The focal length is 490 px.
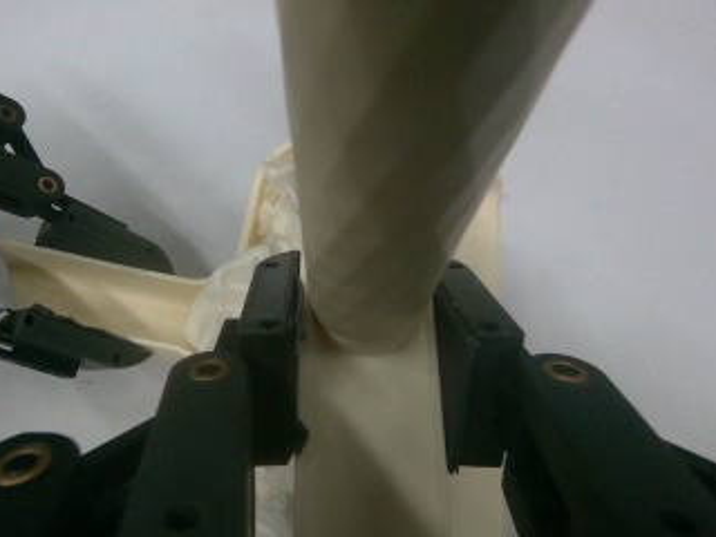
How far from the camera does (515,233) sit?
0.215m

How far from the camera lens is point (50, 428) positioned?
0.561ft

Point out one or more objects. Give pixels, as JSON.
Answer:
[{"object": "brush handle", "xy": [408, 146]}]

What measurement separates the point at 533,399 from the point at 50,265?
0.151m

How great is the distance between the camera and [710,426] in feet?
0.594

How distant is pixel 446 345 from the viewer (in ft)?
0.282

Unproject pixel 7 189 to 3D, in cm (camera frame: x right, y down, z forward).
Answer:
(-10.0, -2.3, 12.9)

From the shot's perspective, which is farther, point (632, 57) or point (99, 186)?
point (632, 57)

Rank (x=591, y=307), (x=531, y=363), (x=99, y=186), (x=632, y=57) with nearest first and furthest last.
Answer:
(x=531, y=363)
(x=591, y=307)
(x=99, y=186)
(x=632, y=57)

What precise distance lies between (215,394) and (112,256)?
0.355 ft

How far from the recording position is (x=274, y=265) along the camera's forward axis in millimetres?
108

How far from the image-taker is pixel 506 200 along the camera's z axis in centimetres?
22.2

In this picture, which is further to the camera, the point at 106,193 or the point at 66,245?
the point at 106,193

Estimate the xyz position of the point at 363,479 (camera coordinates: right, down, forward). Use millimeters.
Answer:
(1, 34, 78)

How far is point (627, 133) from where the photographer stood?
9.51 inches

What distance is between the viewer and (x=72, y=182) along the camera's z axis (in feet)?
0.723

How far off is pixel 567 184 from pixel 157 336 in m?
0.186

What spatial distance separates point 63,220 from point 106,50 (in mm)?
170
